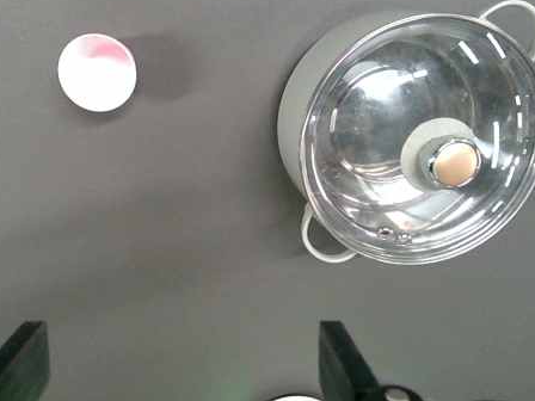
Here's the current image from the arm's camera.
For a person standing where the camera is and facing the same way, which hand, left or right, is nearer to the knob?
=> Right.
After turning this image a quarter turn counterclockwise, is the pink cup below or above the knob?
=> Below.
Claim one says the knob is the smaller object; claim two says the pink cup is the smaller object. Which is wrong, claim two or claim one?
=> Claim two.
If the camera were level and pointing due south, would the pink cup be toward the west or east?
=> East.
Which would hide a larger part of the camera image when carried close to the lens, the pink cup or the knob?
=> The pink cup.
